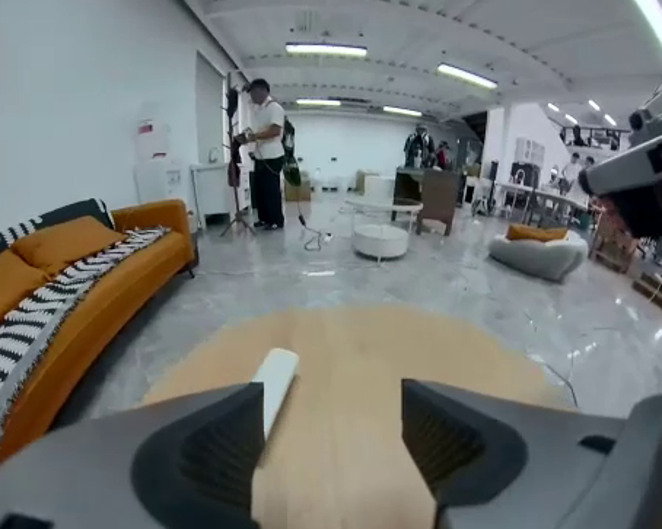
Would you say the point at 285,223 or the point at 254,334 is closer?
the point at 254,334

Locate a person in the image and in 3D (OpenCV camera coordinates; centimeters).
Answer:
(261,147), at (-71.6, -121.8, 211.7)

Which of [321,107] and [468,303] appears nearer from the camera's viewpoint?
[468,303]

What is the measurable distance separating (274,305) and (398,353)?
3.097ft

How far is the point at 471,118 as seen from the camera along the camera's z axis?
5.019 meters

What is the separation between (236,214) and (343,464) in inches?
97.79

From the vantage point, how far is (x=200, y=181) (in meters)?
2.321

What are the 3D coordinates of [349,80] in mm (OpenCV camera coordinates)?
(383, -4064, 4118)

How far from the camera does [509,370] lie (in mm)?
218

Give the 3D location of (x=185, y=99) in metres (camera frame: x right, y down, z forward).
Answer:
(-1.616, -1.869, 1.916)

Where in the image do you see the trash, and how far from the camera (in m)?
(276,376), 0.189 m

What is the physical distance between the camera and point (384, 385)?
0.709ft

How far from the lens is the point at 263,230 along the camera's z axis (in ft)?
7.961

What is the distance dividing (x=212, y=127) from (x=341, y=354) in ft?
11.895

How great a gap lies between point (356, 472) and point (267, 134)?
8.018ft

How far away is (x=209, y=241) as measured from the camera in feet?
6.946

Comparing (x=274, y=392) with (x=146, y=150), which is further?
(x=146, y=150)

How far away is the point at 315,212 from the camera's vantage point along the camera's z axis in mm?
3446

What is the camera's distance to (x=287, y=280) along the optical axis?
137.0 centimetres
